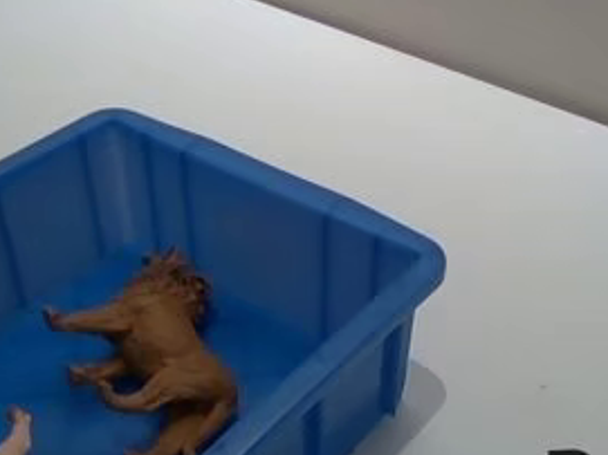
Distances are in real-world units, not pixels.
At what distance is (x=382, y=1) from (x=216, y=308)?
29.7 cm

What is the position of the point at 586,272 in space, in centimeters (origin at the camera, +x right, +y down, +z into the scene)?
(13.5, 2.1, 41.7)

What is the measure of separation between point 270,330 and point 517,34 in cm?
27.7

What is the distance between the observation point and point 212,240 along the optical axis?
0.39 m

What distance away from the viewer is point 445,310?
39.6 cm

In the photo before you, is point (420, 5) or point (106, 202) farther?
point (420, 5)

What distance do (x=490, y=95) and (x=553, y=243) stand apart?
148mm

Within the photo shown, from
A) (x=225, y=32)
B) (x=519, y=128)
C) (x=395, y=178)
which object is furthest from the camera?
(x=225, y=32)

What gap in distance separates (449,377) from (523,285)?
7.2cm

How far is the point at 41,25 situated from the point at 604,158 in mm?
394

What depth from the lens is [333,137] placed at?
51.4cm

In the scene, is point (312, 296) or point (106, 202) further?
point (106, 202)

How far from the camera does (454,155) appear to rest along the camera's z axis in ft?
1.63

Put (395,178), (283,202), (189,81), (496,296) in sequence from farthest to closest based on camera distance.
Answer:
(189,81) → (395,178) → (496,296) → (283,202)

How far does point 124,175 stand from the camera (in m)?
0.41

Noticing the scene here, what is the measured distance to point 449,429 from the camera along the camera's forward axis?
340 mm

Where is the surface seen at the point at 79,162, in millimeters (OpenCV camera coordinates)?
(-97, -28, 387)

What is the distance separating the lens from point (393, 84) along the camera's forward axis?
565 mm

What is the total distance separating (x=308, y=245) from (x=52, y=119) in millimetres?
245

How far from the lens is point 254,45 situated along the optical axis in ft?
1.99

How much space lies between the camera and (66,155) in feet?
1.25

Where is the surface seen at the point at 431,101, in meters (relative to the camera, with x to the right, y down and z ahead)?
(0.079, -0.077, 0.546)

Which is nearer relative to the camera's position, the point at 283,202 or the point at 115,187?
the point at 283,202
